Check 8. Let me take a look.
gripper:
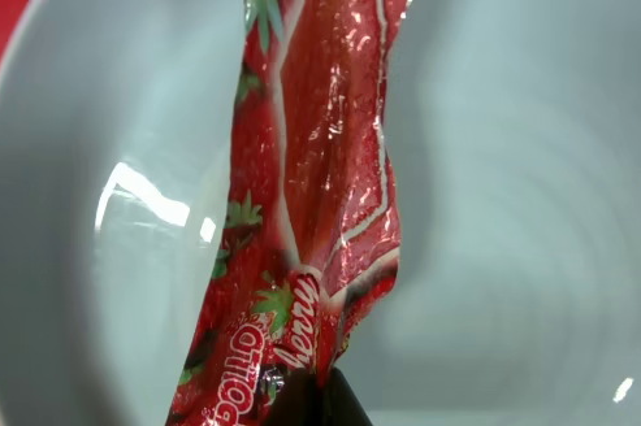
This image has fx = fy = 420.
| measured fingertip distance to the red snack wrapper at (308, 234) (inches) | 1.4 |
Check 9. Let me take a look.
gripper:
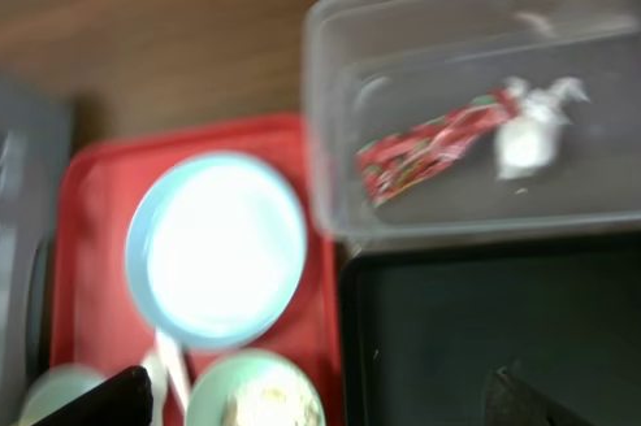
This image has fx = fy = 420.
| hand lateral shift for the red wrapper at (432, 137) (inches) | right: 3.8 |
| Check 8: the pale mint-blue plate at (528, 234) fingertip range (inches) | 2.2 |
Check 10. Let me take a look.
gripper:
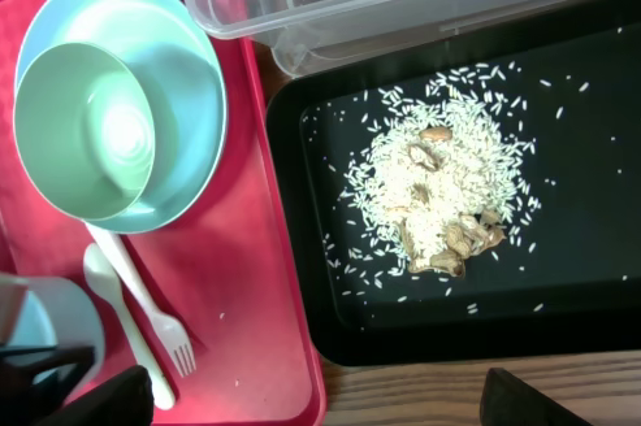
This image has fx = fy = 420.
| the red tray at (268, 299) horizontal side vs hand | left |
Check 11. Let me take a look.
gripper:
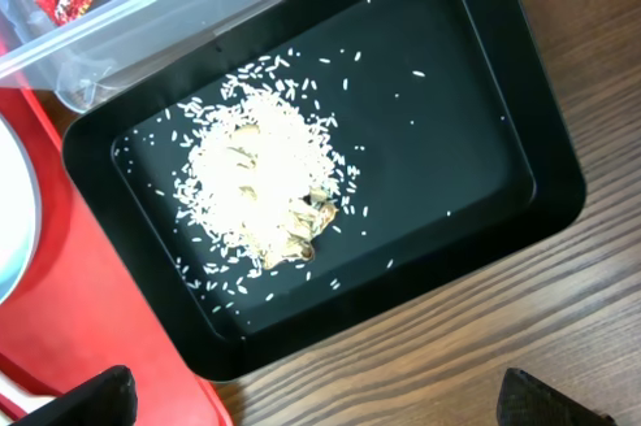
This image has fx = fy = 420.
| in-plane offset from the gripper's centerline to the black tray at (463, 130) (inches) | right: 3.7, up: 0.7 |
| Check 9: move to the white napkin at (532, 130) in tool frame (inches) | right: 6.5, up: 0.3, forward: 10.1 |
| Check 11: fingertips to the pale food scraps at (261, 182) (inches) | 7.7 |
